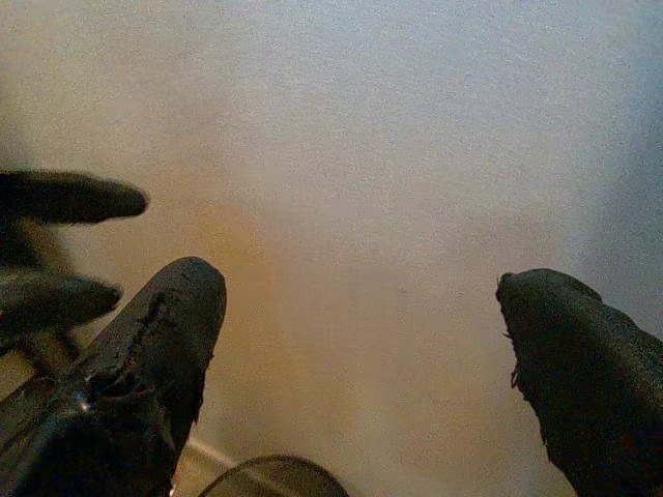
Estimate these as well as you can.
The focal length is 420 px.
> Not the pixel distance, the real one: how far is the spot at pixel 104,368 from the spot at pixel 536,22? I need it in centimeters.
23.0
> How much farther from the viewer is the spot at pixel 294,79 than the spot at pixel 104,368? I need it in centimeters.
21.4
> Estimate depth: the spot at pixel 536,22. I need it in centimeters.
20.2
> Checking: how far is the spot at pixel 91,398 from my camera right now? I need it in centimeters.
5.7
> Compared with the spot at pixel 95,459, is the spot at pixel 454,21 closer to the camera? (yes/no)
no
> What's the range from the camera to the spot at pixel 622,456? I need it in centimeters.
6.3
